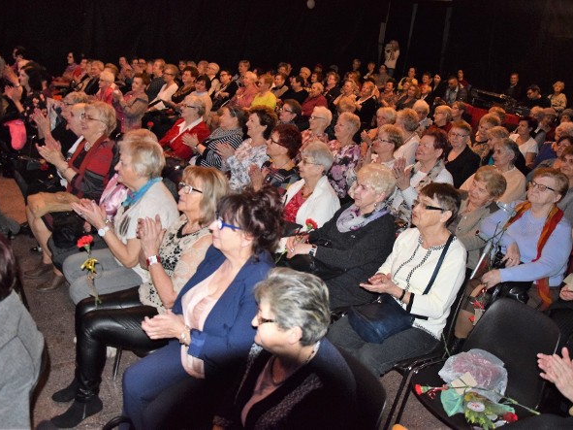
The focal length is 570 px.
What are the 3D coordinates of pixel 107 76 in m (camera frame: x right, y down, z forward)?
(-2.45, -1.89, 7.82)

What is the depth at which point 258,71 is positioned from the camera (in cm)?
1596

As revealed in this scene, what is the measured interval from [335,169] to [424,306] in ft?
9.18

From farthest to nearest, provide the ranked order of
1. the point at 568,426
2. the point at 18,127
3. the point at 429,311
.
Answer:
the point at 18,127 > the point at 429,311 > the point at 568,426

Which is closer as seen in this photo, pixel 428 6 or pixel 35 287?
pixel 35 287

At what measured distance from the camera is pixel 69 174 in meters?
4.45

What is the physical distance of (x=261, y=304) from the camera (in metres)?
2.13

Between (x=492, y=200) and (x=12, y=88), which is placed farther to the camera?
(x=12, y=88)

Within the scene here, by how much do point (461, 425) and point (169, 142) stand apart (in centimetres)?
454

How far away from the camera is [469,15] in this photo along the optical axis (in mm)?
15926

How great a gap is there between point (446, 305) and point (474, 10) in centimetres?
1484

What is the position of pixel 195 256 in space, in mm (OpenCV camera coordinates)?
(-469, 214, 2949)

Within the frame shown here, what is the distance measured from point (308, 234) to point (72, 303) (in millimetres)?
1774

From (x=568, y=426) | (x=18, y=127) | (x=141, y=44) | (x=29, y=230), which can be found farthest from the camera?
(x=141, y=44)

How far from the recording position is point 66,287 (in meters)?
4.30

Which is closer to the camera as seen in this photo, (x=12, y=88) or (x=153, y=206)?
(x=153, y=206)

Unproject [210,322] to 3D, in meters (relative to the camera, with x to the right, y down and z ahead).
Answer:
(-0.32, 0.46, 2.44)

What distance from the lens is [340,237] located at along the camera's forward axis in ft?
11.4

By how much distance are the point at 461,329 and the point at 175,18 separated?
13815mm

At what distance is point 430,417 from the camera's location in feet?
10.7

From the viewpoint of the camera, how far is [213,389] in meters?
2.32

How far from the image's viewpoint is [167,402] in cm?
237

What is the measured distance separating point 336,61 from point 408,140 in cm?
1294
